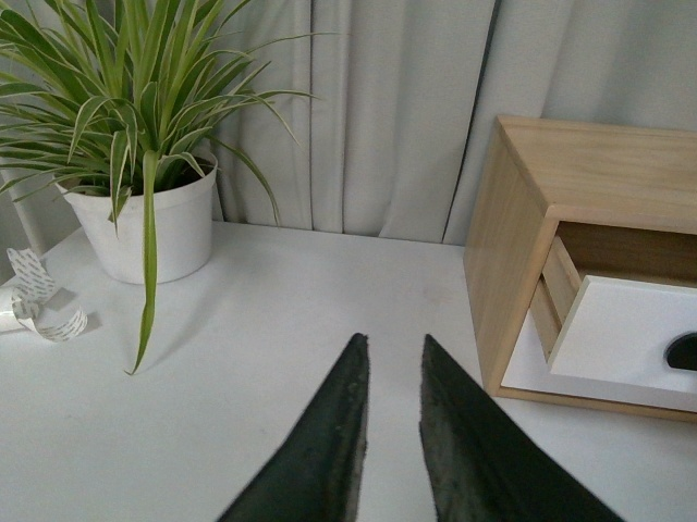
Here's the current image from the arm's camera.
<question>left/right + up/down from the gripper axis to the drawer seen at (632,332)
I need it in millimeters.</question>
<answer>right: 168; down: 100</answer>
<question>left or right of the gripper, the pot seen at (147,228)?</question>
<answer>left</answer>
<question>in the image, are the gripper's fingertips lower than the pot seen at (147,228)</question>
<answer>yes</answer>
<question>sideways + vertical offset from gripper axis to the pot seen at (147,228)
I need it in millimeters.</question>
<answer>left: 196; down: 102</answer>
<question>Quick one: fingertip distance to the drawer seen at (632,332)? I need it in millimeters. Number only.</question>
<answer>237</answer>
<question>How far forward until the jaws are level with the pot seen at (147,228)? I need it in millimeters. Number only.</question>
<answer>291</answer>
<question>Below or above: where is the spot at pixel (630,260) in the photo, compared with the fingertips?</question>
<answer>above</answer>
